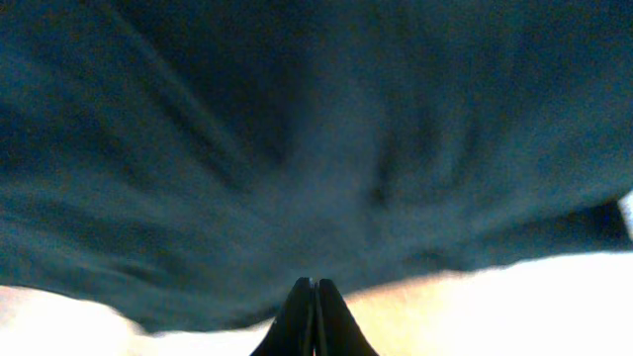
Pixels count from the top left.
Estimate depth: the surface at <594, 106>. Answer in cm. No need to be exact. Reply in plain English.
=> The camera sees the surface at <594, 106> at a depth of 10 centimeters.
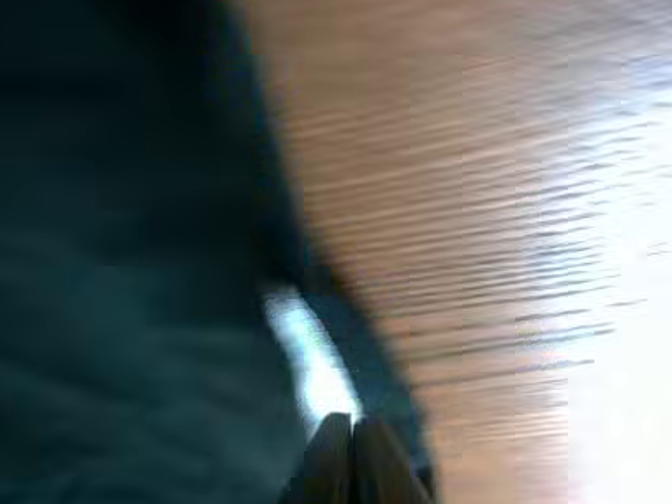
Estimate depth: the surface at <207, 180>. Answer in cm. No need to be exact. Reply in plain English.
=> The camera sees the surface at <207, 180> at a depth of 12 centimeters.
